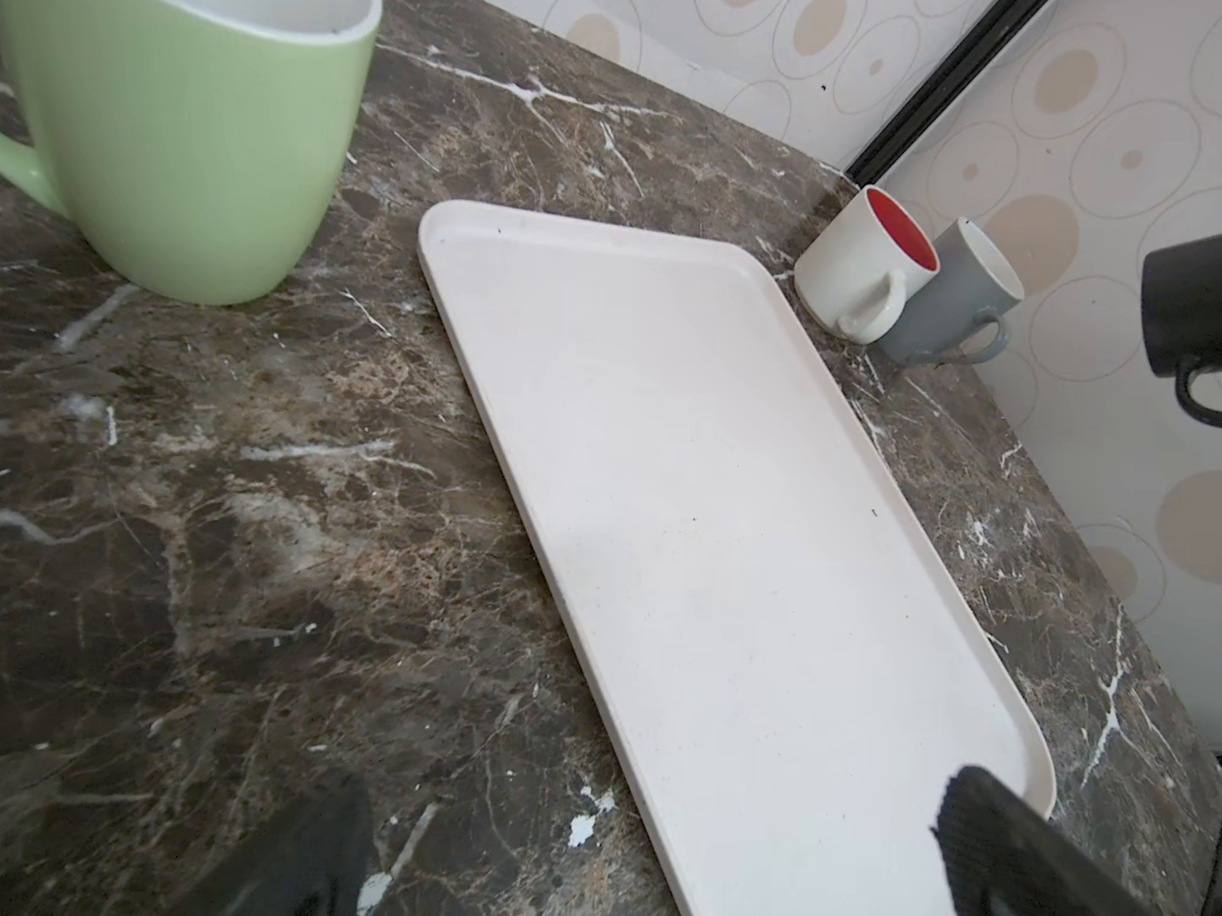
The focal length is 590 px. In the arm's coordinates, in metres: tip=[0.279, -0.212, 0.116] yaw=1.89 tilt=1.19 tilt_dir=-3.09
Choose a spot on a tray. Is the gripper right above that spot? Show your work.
Tray: pixel (802, 685)
Where the gripper would land: (439, 872)
Offset right in the picture ≈ 0.155 m
Offset up in the picture ≈ 0.074 m
Picture right, in the arm's axes = (cos(yaw), sin(yaw)) = (cos(1.89), sin(1.89)) = (-0.314, 0.949)
Picture up, in the arm's axes = (-sin(yaw), cos(yaw)) = (-0.949, -0.314)
Move = offset right * picture right + offset up * picture up = 0.155 * (-0.314, 0.949) + 0.074 * (-0.949, -0.314) = (-0.119, 0.124) m
Target = tip + move = (0.279, -0.212) + (-0.119, 0.124) = (0.160, -0.088) m
Length of the move = sqrt((-0.119)^2 + 0.124^2) = 0.172 m
Lined up (within 0.02 m)? 0.172 >= 0.02, so no
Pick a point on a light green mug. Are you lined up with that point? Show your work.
Light green mug: pixel (186, 62)
Where the gripper would land: (439, 872)
Offset right in the picture ≈ -0.115 m
Offset up in the picture ≈ 0.135 m
Picture right, in the arm's axes = (cos(yaw), sin(yaw)) = (cos(1.89), sin(1.89)) = (-0.314, 0.949)
Picture up, in the arm's axes = (-sin(yaw), cos(yaw)) = (-0.949, -0.314)
Move = offset right * picture right + offset up * picture up = -0.115 * (-0.314, 0.949) + 0.135 * (-0.949, -0.314) = (-0.092, -0.152) m
Target = tip + move = (0.279, -0.212) + (-0.092, -0.152) = (0.187, -0.364) m
Length of the move = sqrt((-0.092)^2 + (-0.152)^2) = 0.178 m
Lined up (within 0.02 m)? 0.178 >= 0.02, so no
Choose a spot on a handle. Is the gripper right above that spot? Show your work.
Handle: pixel (860, 326)
Where the gripper would land: (439, 872)
Offset right in the picture ≈ 0.240 m
Offset up in the picture ≈ 0.334 m
Picture right, in the arm's axes = (cos(yaw), sin(yaw)) = (cos(1.89), sin(1.89)) = (-0.314, 0.949)
Picture up, in the arm's axes = (-sin(yaw), cos(yaw)) = (-0.949, -0.314)
Move = offset right * picture right + offset up * picture up = 0.240 * (-0.314, 0.949) + 0.334 * (-0.949, -0.314) = (-0.392, 0.123) m
Target = tip + move = (0.279, -0.212) + (-0.392, 0.123) = (-0.113, -0.089) m
Length of the move = sqrt((-0.392)^2 + 0.123^2) = 0.411 m
Lined up (within 0.02 m)? 0.411 >= 0.02, so no
